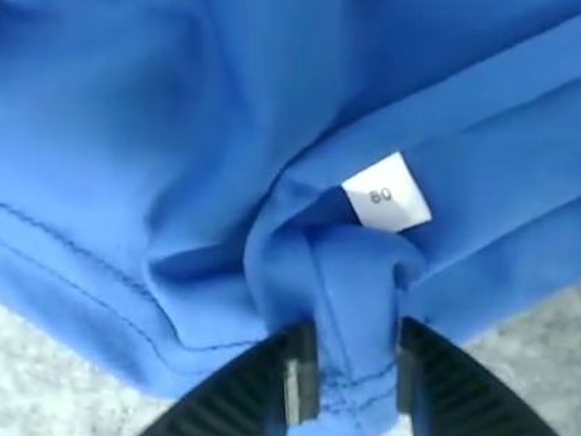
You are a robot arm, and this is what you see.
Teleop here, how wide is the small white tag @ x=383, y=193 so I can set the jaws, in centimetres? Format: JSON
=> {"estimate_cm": 1.4}
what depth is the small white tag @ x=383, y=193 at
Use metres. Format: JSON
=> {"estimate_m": 0.127}
